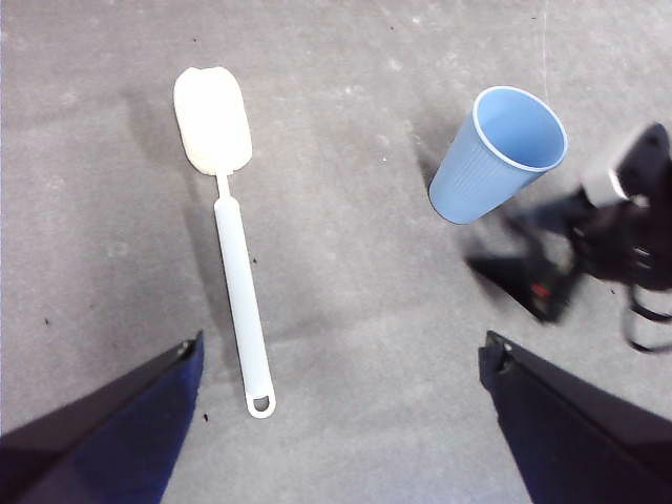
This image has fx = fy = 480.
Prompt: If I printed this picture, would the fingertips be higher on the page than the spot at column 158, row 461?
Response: Yes.

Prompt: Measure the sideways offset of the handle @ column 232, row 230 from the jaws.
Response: Left: 86 millimeters.

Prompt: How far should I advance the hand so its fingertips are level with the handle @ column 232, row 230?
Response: 239 millimeters.

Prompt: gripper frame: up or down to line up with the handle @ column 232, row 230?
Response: Down.

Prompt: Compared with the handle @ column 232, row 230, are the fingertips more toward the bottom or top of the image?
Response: Bottom.

